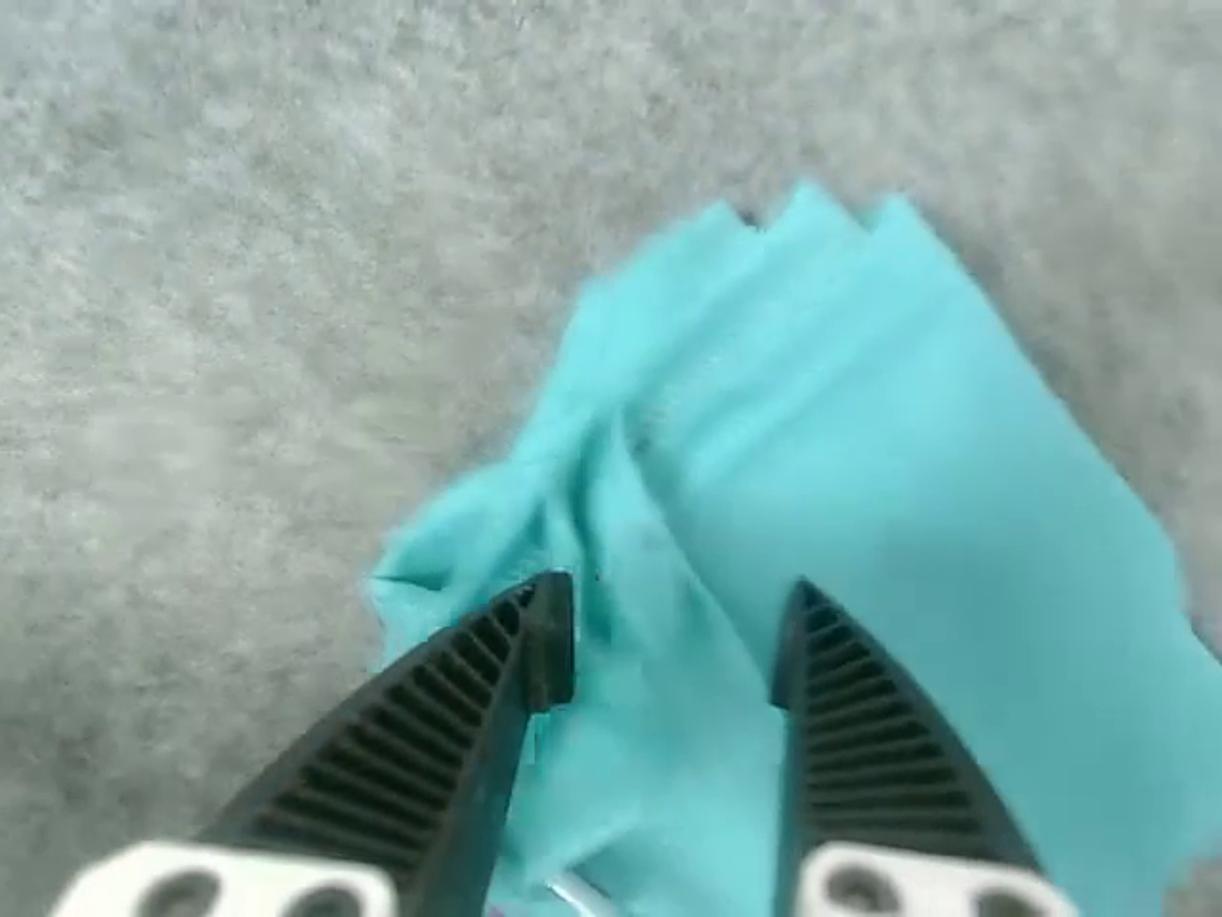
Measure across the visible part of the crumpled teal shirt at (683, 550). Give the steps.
Real size ≈ 14.7 cm
Opposite edges: (384, 550), (1173, 550)
Size in the image = 1173 − 384 = 789 px
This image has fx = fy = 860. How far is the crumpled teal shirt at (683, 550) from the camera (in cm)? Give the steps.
Distance = focal length × real size / size in the image = 860 × 14.7 / 789 = 16.0 cm
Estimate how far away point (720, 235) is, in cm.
16.2
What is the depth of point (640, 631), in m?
0.15
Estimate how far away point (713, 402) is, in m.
0.16
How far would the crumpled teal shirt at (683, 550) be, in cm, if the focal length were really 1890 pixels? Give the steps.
Distance = focal length × real size / size in the image = 1890 × 14.7 / 789 = 35.2 cm
